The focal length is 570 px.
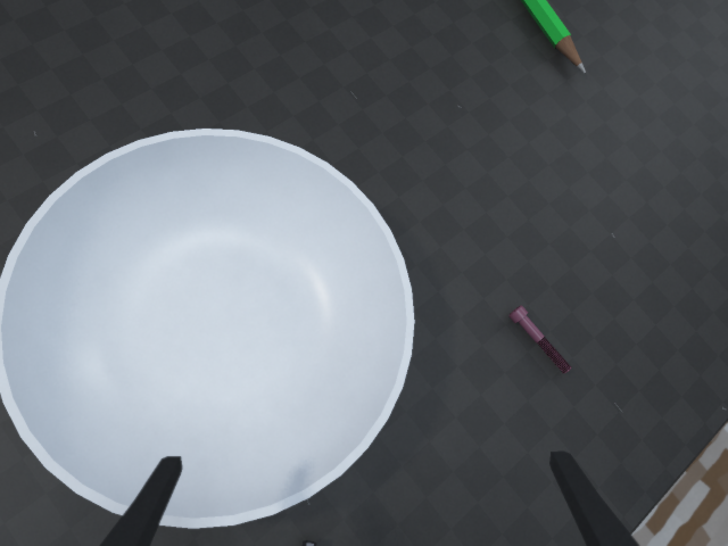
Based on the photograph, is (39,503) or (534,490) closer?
(39,503)

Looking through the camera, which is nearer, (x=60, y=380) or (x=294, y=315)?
(x=60, y=380)

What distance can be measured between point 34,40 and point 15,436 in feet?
0.572

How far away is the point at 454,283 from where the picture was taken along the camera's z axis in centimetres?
26.1

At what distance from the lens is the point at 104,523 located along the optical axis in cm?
20.6

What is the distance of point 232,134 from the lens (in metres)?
0.225

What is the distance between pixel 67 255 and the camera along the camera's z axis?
0.213 metres

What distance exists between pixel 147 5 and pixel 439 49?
0.147 meters

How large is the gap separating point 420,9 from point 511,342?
18.4cm

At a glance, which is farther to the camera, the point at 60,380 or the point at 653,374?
the point at 653,374

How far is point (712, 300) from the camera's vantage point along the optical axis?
28.5 centimetres

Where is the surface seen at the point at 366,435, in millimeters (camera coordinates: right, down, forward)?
(1, 57, 199)

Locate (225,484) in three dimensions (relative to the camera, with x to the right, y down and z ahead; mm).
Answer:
(-48, 74, 200)

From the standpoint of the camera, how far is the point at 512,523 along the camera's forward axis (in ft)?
0.766

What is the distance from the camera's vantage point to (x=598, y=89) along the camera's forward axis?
0.313 metres

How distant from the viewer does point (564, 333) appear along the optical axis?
26.4cm

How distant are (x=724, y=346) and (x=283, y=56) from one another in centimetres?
25.8
